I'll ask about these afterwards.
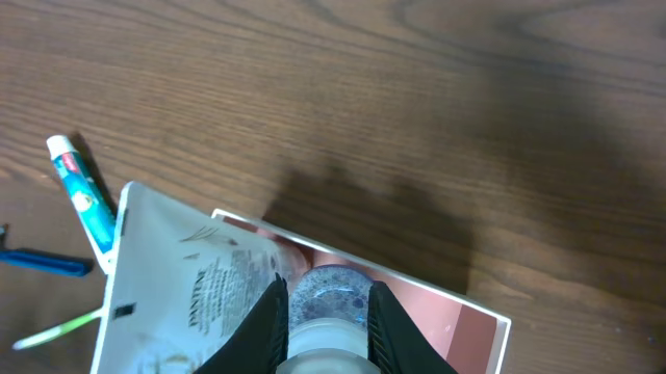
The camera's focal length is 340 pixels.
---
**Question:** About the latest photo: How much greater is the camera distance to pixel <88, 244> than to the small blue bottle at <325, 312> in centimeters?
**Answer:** 23.3 centimetres.

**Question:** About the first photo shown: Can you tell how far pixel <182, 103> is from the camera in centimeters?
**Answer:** 34.4 centimetres.

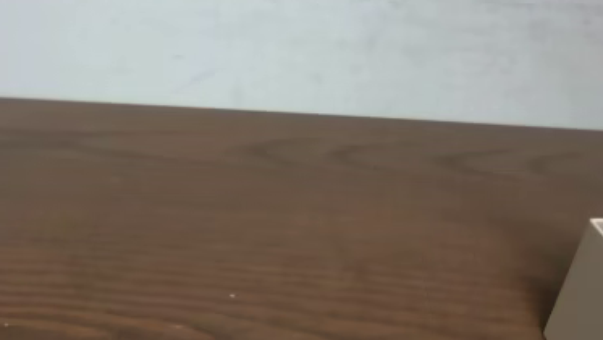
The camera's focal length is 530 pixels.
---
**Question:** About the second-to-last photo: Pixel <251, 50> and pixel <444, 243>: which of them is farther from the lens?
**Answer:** Pixel <251, 50>.

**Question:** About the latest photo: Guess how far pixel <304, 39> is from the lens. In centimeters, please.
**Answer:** 58.2 centimetres.

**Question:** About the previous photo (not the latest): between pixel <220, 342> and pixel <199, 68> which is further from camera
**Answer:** Pixel <199, 68>.

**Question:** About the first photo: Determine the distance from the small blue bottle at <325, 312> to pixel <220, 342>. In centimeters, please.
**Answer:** 7.5 centimetres.

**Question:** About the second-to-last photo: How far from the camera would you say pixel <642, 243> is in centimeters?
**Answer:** 27.1 centimetres.

